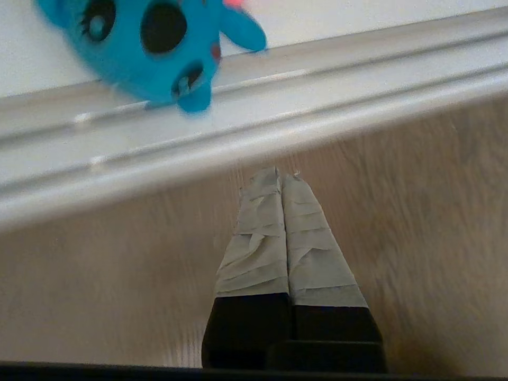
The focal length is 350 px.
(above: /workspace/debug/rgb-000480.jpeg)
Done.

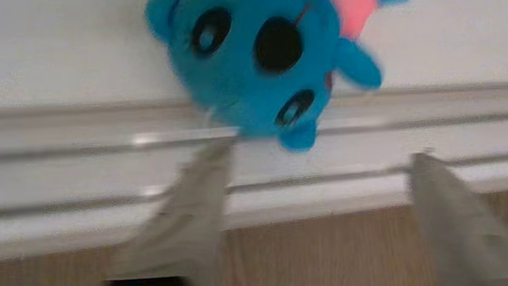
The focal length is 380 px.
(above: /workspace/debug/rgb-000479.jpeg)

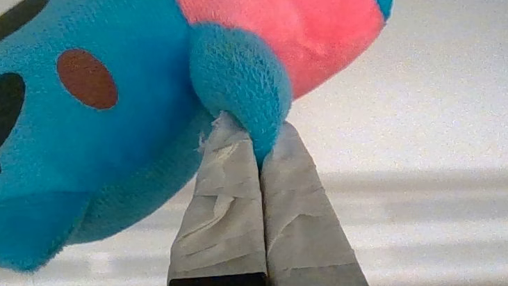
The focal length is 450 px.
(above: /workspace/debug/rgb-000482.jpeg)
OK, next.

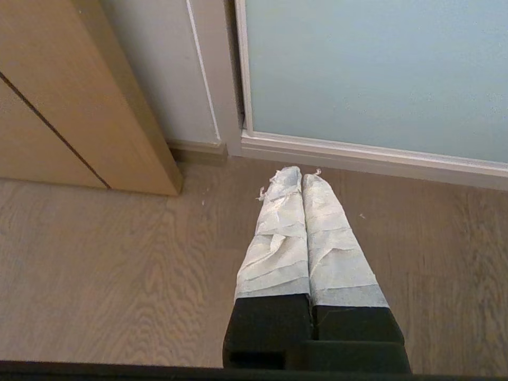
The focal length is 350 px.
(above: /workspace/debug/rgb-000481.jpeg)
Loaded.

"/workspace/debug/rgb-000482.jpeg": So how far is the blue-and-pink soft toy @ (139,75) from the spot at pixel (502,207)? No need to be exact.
~43 centimeters.
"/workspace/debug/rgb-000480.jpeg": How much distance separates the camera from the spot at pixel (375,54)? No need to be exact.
~39 centimeters.
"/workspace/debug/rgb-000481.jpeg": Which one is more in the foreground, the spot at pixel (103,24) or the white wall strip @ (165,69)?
The spot at pixel (103,24).
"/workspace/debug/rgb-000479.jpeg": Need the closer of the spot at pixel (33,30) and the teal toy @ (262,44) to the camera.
The teal toy @ (262,44).
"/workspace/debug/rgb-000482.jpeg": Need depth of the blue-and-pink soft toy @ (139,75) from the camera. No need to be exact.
~13 centimeters.
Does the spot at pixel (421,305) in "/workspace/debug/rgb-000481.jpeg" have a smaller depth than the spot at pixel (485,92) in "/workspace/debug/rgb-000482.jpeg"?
No.
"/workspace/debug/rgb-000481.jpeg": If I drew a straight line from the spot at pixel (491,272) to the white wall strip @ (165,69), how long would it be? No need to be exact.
~72 centimeters.
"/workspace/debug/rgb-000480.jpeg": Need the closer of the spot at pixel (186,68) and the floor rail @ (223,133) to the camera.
The spot at pixel (186,68).
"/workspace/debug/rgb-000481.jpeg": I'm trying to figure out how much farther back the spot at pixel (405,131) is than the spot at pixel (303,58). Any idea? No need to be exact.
~13 centimeters.
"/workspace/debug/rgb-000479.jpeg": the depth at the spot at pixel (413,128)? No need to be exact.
~33 centimeters.
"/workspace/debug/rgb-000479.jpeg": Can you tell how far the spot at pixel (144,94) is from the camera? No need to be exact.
~29 centimeters.
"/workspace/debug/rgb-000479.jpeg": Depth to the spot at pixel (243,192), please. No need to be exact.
~30 centimeters.
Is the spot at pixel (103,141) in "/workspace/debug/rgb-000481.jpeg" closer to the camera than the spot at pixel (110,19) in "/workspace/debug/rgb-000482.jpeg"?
No.
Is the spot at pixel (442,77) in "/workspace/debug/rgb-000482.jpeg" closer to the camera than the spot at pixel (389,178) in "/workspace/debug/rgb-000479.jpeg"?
No.
